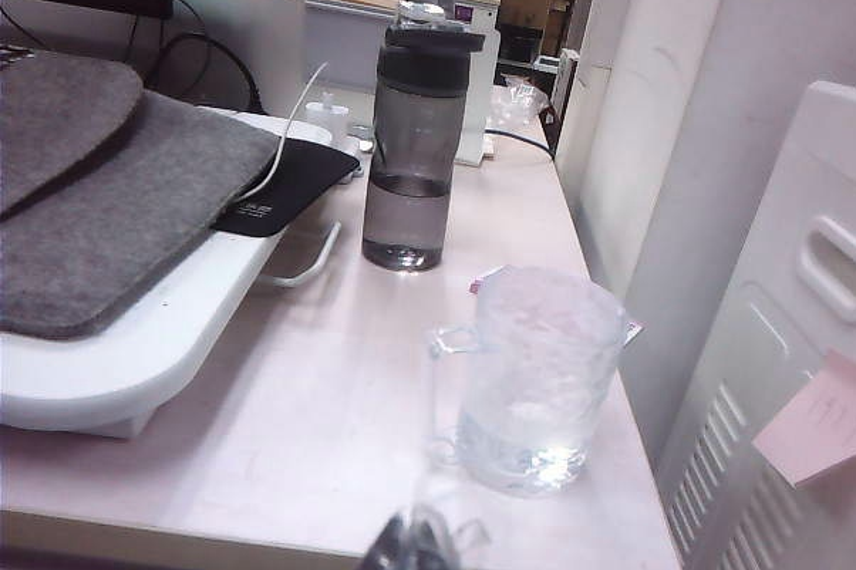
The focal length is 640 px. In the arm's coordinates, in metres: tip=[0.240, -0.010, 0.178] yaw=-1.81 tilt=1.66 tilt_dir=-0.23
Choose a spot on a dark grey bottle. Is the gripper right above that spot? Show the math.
Dark grey bottle: pixel (413, 147)
Spot straight below the gripper: below the picture
Gap right in the picture ≈ -0.031 m
Gap up in the picture ≈ 0.406 m
Picture right, in the arm's axes = (cos(yaw), sin(yaw)) = (cos(-1.81), sin(-1.81)) = (-0.237, -0.972)
Picture up, in the arm's axes = (-sin(yaw), cos(yaw)) = (0.972, -0.237)
Move = gap right × picture right + gap up × picture up = -0.031 × (-0.237, -0.972) + 0.406 × (0.972, -0.237) = (0.402, -0.066) m
Goal = tip + move = (0.240, -0.010) + (0.402, -0.066) = (0.642, -0.076) m
Distance to move = √(0.402² + (-0.066)²) = 0.407 m
Lined up (within 0.02 m)? 0.407 ≥ 0.02, so no
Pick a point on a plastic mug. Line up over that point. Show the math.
Plastic mug: pixel (533, 377)
Spot straight below the gripper: below the picture
Gap right in the picture ≈ 0.048 m
Gap up in the picture ≈ 0.194 m
Picture right, in the arm's axes = (cos(yaw), sin(yaw)) = (cos(-1.81), sin(-1.81)) = (-0.237, -0.972)
Picture up, in the arm's axes = (-sin(yaw), cos(yaw)) = (0.972, -0.237)
Move = gap right × picture right + gap up × picture up = 0.048 × (-0.237, -0.972) + 0.194 × (0.972, -0.237) = (0.177, -0.093) m
Goal = tip + move = (0.240, -0.010) + (0.177, -0.093) = (0.417, -0.103) m
Distance to move = √(0.177² + (-0.093)²) = 0.200 m
Lined up to begin with (within 0.02 m)? 0.200 ≥ 0.02, so no
